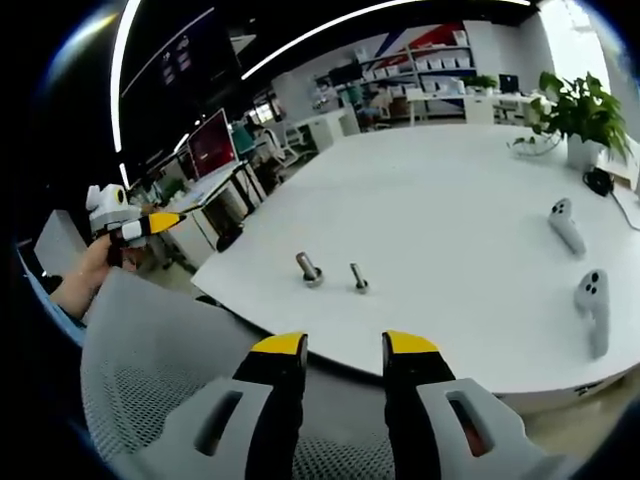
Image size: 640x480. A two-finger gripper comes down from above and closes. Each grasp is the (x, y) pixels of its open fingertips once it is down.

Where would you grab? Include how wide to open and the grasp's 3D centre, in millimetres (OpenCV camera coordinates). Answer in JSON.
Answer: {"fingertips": [[350, 284], [369, 276]], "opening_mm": 32, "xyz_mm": [38, 63, 324]}

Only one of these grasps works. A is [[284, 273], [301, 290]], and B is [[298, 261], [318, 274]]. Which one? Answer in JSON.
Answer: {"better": "B", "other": "misses"}

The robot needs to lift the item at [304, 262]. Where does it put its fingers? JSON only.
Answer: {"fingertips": [[298, 274], [317, 262]]}

